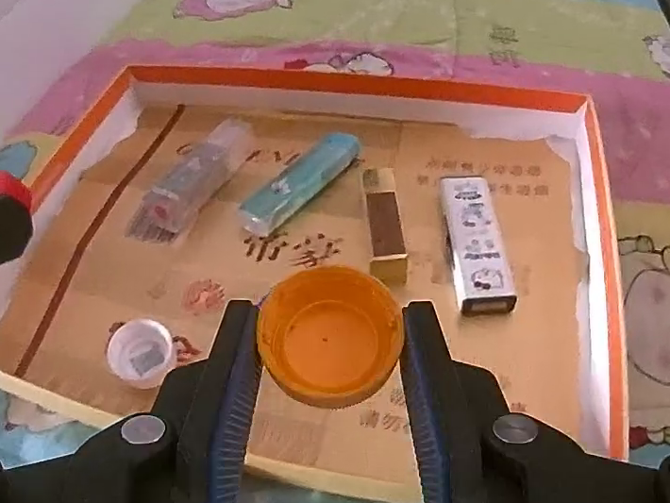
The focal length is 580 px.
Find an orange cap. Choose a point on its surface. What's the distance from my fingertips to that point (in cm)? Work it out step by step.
Where the fingertips would meet: pixel (340, 327), depth ≈ 12.9 cm
Orange cap: pixel (329, 347), depth ≈ 11.5 cm
Forward = object depth − fingertip depth = 11.5 − 12.9 = -1.4 cm
Right of the fingertips ≈ -0.2 cm
Down from the fingertips ≈ 0.0 cm
Distance = √(forward² + right² + down²) = √((-1.4)² + (-0.2)² + 0.0²) = 1.4 cm
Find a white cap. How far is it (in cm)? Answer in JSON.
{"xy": [141, 352], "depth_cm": 24.2}
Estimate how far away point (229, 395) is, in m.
0.091
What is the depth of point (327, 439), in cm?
21.2
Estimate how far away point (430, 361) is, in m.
0.098
